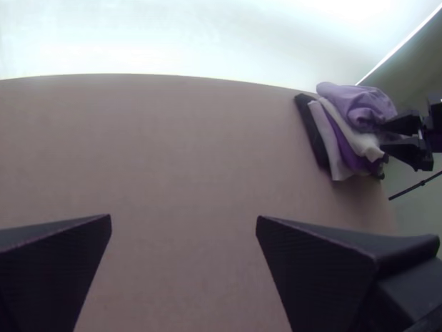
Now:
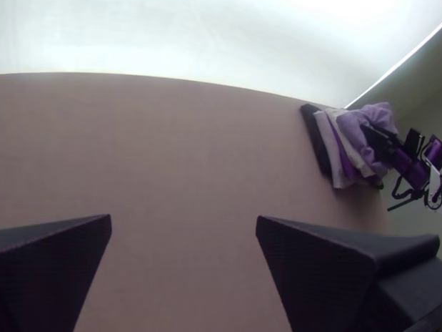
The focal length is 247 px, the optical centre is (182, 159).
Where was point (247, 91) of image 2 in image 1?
[241, 85]
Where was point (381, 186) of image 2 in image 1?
[382, 176]
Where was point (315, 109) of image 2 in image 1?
[310, 99]
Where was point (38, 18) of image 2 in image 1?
[26, 22]
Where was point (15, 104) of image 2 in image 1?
[5, 109]
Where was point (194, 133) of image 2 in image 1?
[186, 130]
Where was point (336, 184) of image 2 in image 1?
[335, 177]
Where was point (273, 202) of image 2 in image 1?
[269, 197]
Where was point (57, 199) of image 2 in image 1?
[49, 203]
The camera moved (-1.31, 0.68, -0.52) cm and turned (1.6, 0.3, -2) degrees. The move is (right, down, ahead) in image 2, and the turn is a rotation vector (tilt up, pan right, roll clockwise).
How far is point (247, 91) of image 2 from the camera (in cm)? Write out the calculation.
Same point in image 1: (241, 85)
Lens distortion: small
Corrected for the turn = (241, 85) rotated by (-1.6, -0.3, 2) degrees = (242, 95)
Shift in x = 242 − 247 = -5 px, too small to triangulate
Depth by eye ≈ 48.3 cm
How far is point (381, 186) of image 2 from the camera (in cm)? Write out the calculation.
Same point in image 1: (382, 176)
Lens distortion: too large to triangulate
Depth by eye ≈ 57.3 cm
